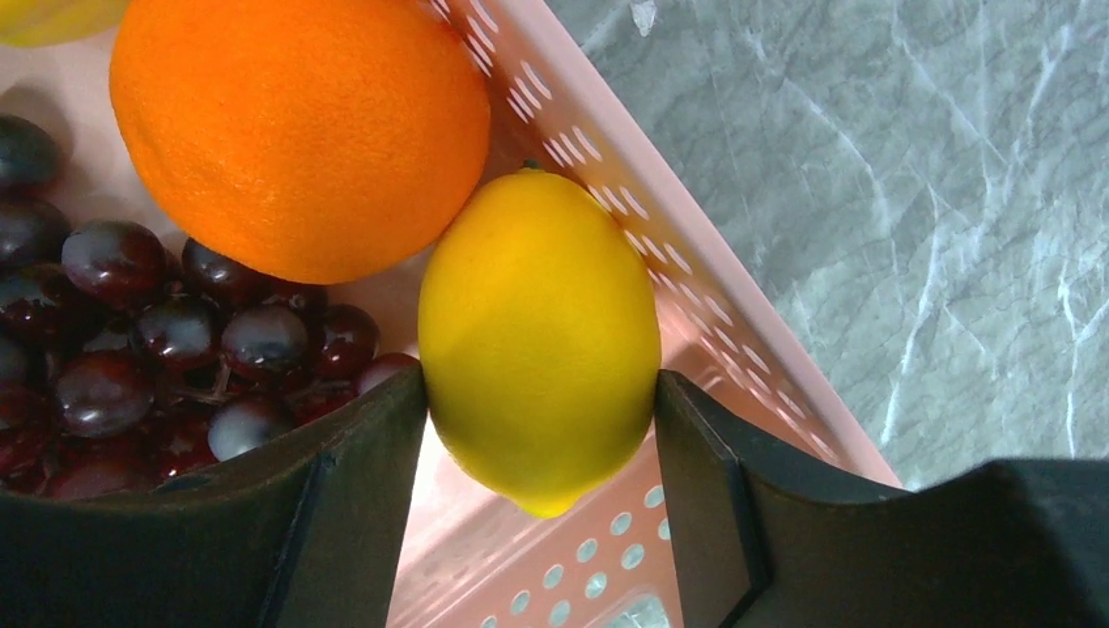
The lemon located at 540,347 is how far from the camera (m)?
0.125 meters.
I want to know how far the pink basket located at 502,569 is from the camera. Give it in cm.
20.8 centimeters.
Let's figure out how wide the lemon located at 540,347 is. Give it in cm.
5.8 centimeters.
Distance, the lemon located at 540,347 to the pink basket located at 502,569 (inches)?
4.8 inches.
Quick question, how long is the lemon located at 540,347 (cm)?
8.5 centimeters.
